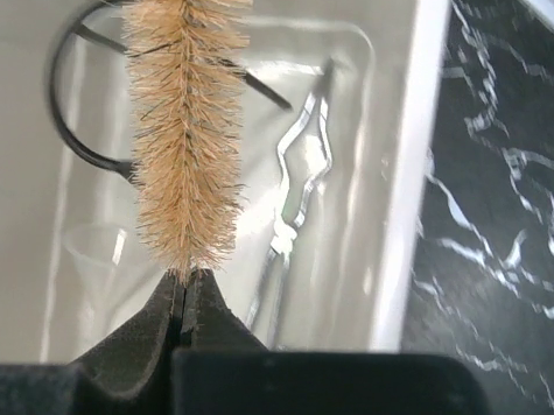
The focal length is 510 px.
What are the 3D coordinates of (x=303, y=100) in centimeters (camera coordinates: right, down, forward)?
(1.6, -6.9, 33.3)

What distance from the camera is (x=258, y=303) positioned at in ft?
1.104

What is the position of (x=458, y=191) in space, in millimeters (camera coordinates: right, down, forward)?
(113, -10, 334)

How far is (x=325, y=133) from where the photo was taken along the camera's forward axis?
33.0 centimetres

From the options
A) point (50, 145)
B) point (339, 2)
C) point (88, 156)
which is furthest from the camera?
point (339, 2)

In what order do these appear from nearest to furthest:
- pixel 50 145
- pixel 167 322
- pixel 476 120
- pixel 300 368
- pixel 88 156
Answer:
pixel 300 368 → pixel 167 322 → pixel 88 156 → pixel 50 145 → pixel 476 120

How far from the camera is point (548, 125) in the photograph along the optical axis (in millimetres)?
331

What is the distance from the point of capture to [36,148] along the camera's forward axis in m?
0.274

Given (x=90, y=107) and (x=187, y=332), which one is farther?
(x=90, y=107)

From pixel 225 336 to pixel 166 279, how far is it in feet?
0.141

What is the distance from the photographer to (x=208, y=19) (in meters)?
0.100

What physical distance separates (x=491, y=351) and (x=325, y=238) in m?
0.124

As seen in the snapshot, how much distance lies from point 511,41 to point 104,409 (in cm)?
35.3

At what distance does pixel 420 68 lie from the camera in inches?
7.65

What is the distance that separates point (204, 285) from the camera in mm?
124

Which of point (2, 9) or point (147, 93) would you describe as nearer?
point (147, 93)

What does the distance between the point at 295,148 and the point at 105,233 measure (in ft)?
0.470

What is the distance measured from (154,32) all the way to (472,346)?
0.983 feet

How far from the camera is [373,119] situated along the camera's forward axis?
12.26 inches

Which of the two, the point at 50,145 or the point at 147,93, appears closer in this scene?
the point at 147,93

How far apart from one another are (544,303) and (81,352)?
0.305 m

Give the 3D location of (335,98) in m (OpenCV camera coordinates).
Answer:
(0.036, -0.069, 0.330)

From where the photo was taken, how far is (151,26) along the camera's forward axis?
0.100 meters
